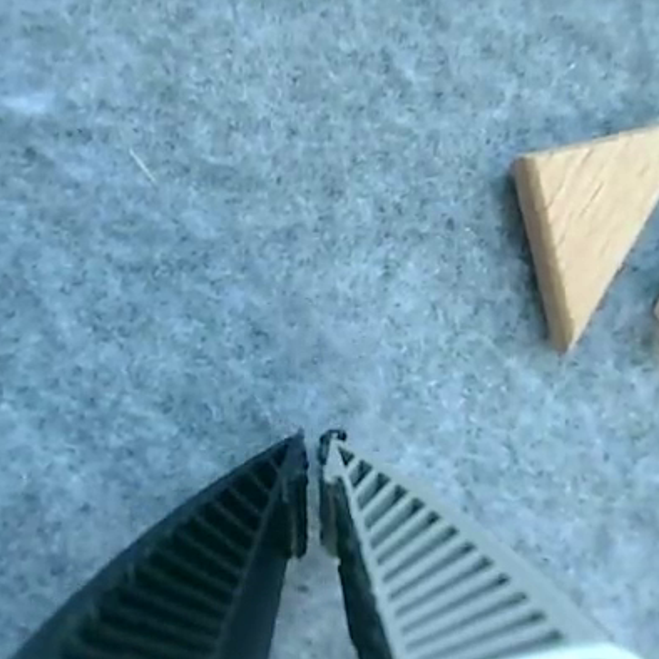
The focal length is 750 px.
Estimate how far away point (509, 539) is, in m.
0.134
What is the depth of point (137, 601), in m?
0.089
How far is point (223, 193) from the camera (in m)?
0.126
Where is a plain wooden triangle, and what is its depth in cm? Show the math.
Pixel: (591, 194)
Edge pixels: (516, 164), (637, 235)
Apparent size = sqrt((637 - 516)**2 + (235 - 164)**2) = 140 px
Actual size ~ 2.4 cm
Distance = focal length * actual size / apparent size = 750 * 2.4 / 140 = 12.9 cm
